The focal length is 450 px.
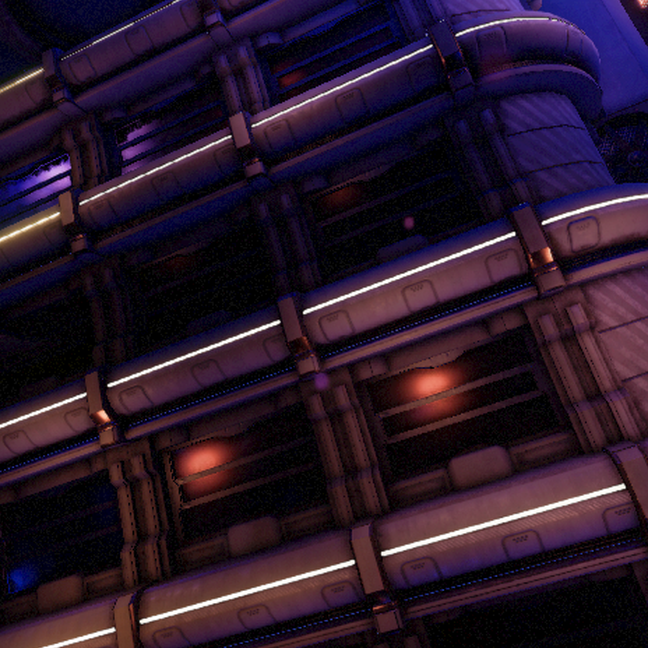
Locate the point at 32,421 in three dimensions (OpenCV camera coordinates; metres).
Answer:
(-6.50, 2.13, 11.13)

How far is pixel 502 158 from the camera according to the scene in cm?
916

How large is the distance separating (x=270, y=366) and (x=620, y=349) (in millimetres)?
7108

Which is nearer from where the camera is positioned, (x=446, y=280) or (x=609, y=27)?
(x=446, y=280)

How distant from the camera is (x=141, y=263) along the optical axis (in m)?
12.2

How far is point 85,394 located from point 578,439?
10428 millimetres

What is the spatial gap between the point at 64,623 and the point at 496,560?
346 inches

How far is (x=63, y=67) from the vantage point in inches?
498

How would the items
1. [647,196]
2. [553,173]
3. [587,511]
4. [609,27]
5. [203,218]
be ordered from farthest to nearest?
[609,27] > [203,218] > [553,173] > [647,196] > [587,511]

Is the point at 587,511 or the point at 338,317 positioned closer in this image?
the point at 587,511

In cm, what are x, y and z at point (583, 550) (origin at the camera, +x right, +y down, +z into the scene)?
(447, 386, 752)

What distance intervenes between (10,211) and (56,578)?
10.2 metres

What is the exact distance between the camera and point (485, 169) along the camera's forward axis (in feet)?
30.5

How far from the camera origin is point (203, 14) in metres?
11.5

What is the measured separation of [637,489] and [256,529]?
288 inches

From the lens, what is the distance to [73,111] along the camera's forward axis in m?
13.0

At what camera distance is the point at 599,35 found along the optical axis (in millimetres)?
16540

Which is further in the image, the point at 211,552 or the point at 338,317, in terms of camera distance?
the point at 211,552

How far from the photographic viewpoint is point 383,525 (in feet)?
27.7

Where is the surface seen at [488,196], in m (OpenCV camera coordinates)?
(3.52, -2.74, 9.02)

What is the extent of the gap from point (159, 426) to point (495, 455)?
7140 mm

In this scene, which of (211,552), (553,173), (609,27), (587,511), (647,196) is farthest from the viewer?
(609,27)

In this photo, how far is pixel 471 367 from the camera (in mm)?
9290
